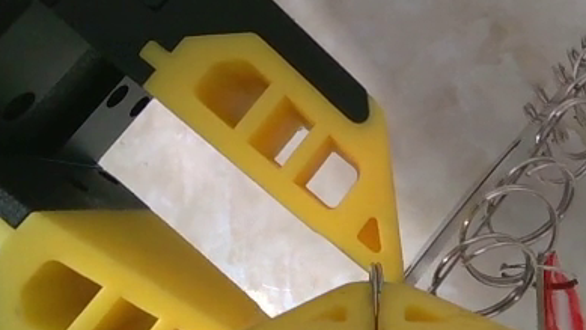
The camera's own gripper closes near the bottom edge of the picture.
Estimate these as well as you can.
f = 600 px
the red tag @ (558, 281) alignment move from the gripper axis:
7 centimeters right, then 8 centimeters down
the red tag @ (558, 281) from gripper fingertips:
14 centimeters
